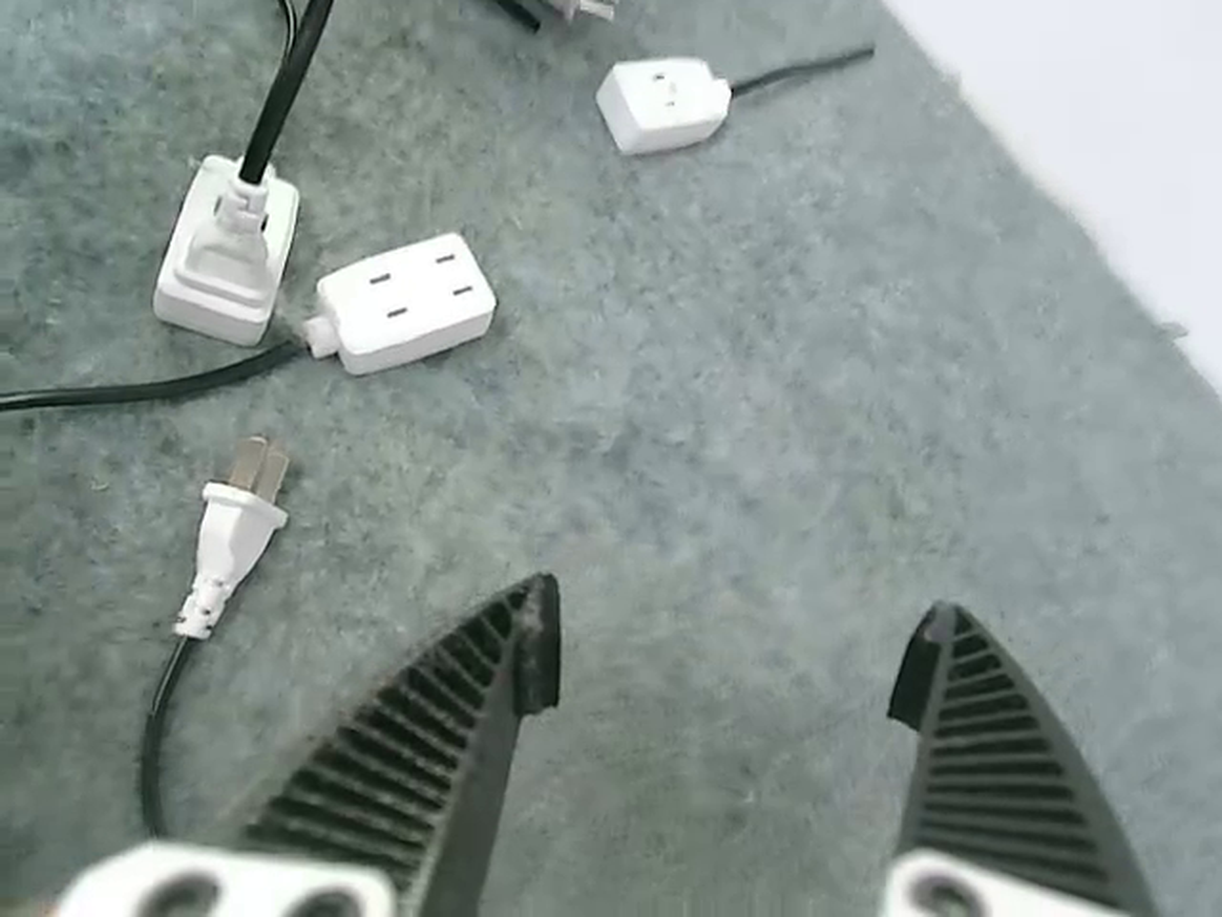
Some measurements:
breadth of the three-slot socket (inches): 1.3
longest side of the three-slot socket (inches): 2.0
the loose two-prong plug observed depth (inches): 8.7
